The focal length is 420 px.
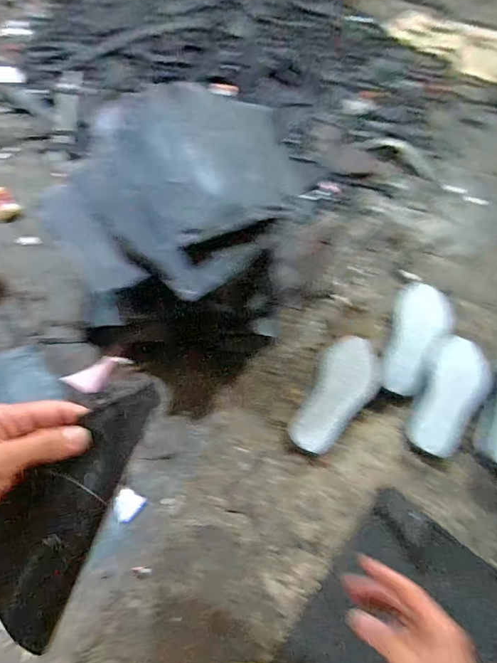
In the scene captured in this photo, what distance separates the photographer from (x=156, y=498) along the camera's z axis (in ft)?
1.999

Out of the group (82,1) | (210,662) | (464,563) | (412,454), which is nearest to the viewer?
(210,662)

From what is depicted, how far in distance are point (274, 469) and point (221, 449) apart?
9.2 cm

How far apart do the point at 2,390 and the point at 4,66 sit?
0.988 m

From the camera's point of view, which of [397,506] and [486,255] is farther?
[486,255]

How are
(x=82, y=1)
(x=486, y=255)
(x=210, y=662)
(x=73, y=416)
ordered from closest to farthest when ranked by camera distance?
(x=73, y=416) → (x=210, y=662) → (x=486, y=255) → (x=82, y=1)

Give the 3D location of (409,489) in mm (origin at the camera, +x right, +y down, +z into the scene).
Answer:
(255, 259, 667)

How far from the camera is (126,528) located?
22.82 inches

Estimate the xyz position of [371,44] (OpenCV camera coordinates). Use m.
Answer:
(0.307, -0.715, 1.278)

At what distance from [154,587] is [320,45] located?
4.364 feet

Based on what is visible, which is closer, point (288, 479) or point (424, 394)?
point (288, 479)

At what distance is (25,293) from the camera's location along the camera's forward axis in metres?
0.848

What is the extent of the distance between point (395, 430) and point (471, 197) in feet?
1.910

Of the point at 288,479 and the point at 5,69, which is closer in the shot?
the point at 288,479

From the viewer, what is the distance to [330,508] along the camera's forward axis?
25.15 inches

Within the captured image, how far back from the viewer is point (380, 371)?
0.752 meters

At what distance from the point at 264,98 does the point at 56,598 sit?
1.209m

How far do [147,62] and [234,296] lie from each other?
28.85 inches

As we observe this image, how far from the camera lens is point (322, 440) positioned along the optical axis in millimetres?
682

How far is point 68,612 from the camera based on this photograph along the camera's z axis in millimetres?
502

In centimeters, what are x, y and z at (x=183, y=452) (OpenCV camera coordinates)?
(-10.8, 20.3, 66.3)

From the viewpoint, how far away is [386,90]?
47.82 inches

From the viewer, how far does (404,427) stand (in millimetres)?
722
